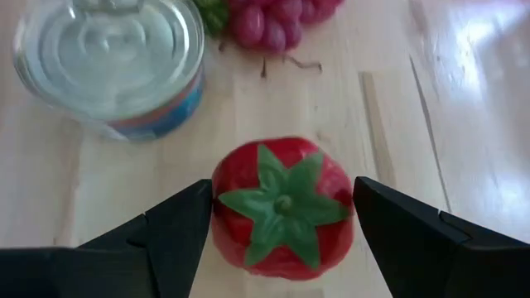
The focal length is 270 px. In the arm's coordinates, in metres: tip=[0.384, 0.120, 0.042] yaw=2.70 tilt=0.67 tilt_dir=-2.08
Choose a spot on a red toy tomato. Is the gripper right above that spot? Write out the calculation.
Red toy tomato: at (282, 222)
Where the gripper would land: (289, 192)
Gap right in the image ≈ -0.003 m
Gap up in the image ≈ -0.012 m
Image right, in the arm's axes = (cos(yaw), sin(yaw)) = (cos(2.70), sin(2.70)) = (-0.904, 0.427)
Image up, in the arm's axes = (-sin(yaw), cos(yaw)) = (-0.427, -0.904)
Move = gap right · image right + gap up · image up = -0.003 · (-0.904, 0.427) + (-0.012) · (-0.427, -0.904) = (0.008, 0.010) m
Goal = tip + move = (0.384, 0.120) + (0.008, 0.010) = (0.392, 0.130) m
Distance to move = √(0.008² + 0.010²) = 0.013 m
Lined up (within 0.02 m)? 0.013 < 0.02, so yes
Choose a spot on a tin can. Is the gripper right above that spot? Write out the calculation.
Tin can: at (109, 53)
Where the gripper would land: (289, 192)
Gap right in the image ≈ -0.086 m
Gap up in the image ≈ 0.067 m
Image right, in the arm's axes = (cos(yaw), sin(yaw)) = (cos(2.70), sin(2.70)) = (-0.904, 0.427)
Image up, in the arm's axes = (-sin(yaw), cos(yaw)) = (-0.427, -0.904)
Move = gap right · image right + gap up · image up = -0.086 · (-0.904, 0.427) + 0.067 · (-0.427, -0.904) = (0.049, -0.097) m
Goal = tip + move = (0.384, 0.120) + (0.049, -0.097) = (0.433, 0.023) m
Distance to move = √(0.049² + (-0.097)²) = 0.109 m
Lined up (within 0.02 m)? 0.109 ≥ 0.02, so no
